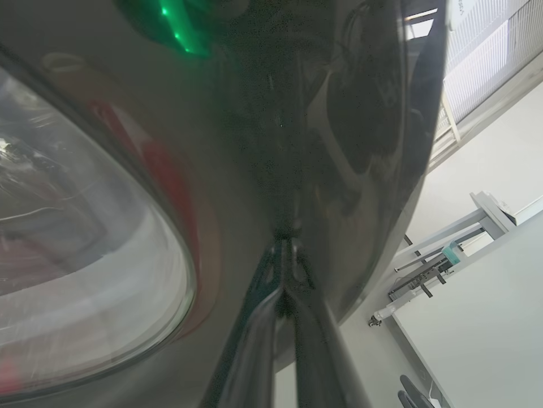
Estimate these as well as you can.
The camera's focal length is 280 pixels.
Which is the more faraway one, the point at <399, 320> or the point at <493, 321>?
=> Farther: the point at <399, 320>
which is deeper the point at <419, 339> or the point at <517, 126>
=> The point at <517, 126> is the more distant one.
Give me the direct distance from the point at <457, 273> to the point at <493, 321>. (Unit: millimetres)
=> Best guess: 227 mm.
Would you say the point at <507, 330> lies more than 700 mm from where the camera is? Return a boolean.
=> True
